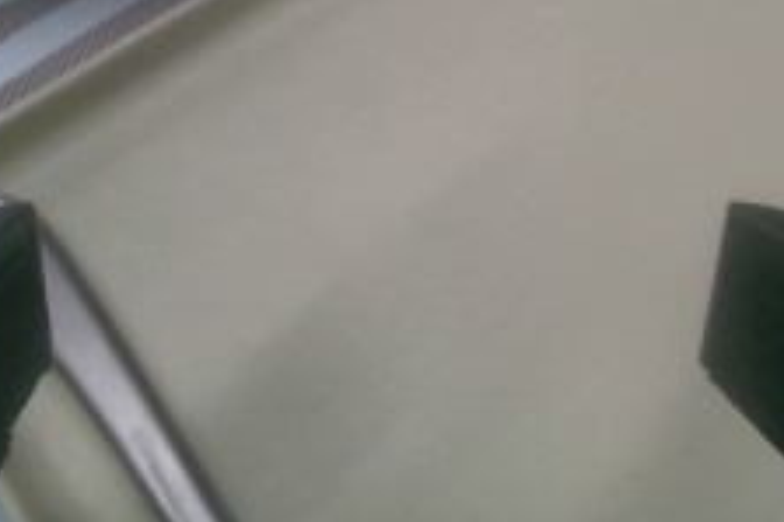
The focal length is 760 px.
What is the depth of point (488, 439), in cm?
14.6
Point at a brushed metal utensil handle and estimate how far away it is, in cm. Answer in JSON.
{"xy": [92, 362], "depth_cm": 15.2}
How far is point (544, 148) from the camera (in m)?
0.17
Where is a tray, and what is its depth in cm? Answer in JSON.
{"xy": [680, 5], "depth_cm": 19.4}
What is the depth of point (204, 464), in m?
0.14
